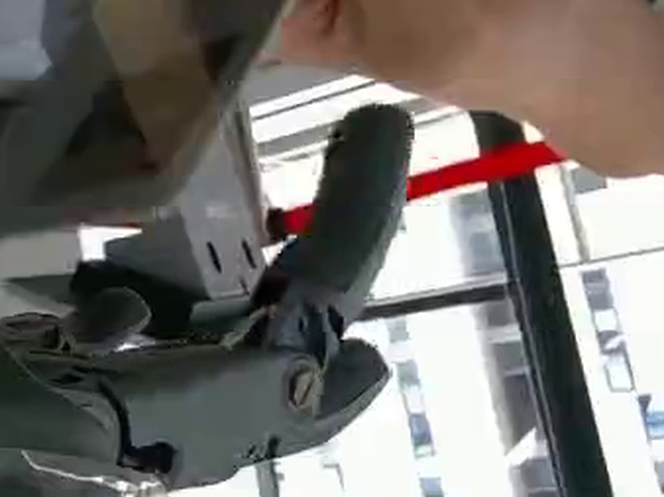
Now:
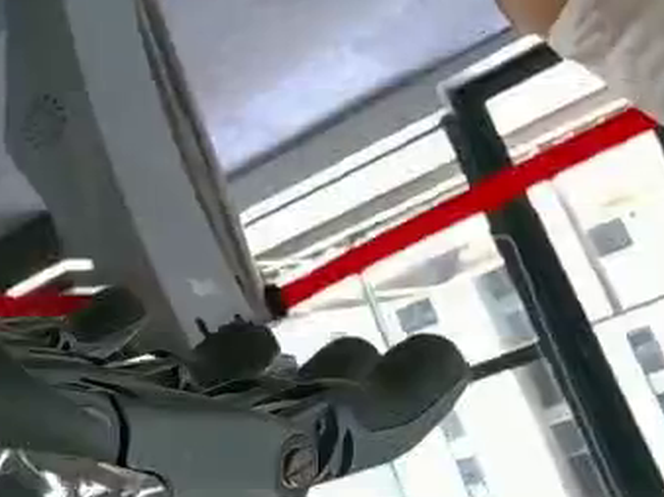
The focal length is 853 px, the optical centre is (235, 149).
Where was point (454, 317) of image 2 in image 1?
[422, 232]
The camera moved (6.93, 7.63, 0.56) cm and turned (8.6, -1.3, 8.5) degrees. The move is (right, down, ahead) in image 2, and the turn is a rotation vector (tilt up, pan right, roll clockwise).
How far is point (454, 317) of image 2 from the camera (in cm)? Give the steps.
In image 1: (422, 232)
Lens distortion: small
Corrected for the turn = (422, 232) rotated by (-8.6, 1.3, -8.5) degrees = (467, 333)
Shift in y = 333 − 317 = 16 px
Pixels from centre = 333 − 149 = 184 px
Depth = (focal length × move down − pixels from centre × move ahead) ÷ shift = (853 × 7.63 − 184 × 0.56) ÷ 16 = (6508.39 − 103.04) ÷ 16 = 6405.35 ÷ 16 = 400.3 cm
